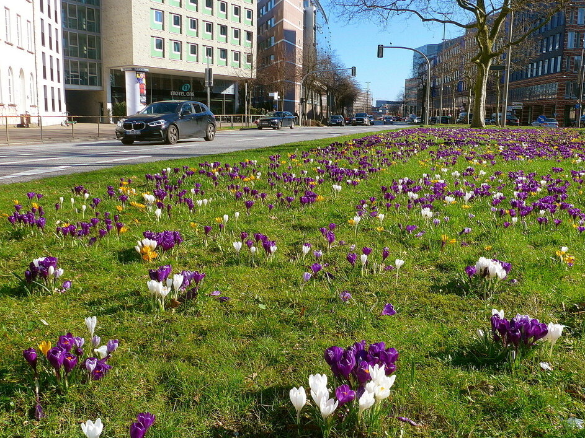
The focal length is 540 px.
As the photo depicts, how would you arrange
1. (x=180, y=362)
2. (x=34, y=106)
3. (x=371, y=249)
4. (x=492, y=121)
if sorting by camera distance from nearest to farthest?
(x=180, y=362), (x=371, y=249), (x=34, y=106), (x=492, y=121)

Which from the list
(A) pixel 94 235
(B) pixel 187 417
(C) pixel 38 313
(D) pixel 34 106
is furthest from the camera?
(D) pixel 34 106

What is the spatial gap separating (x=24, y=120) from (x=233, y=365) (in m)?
39.7

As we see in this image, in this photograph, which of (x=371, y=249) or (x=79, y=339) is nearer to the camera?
(x=79, y=339)

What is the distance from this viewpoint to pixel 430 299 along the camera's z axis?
3.18 m

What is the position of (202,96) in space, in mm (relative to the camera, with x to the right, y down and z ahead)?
(-11530, -15661, 69283)

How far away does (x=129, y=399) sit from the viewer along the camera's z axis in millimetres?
2107

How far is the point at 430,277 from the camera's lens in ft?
11.7

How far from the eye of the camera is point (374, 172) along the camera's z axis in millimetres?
8559

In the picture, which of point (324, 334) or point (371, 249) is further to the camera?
point (371, 249)

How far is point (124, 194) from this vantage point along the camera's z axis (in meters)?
6.30

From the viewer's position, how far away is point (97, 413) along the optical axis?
2015 millimetres

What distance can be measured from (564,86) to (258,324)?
8545 centimetres

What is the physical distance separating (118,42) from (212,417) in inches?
2366

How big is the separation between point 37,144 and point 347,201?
1842 centimetres

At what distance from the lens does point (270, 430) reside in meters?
1.96

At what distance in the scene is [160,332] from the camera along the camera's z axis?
8.86ft

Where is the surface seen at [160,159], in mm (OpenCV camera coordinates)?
(-2965, -1342, 12170)

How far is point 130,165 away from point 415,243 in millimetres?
6839

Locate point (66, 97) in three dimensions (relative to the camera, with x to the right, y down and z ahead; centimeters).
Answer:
(-2593, -1396, 6177)

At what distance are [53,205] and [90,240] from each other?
1.99 m

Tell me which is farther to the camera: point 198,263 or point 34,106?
point 34,106

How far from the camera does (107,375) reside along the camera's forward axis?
226cm
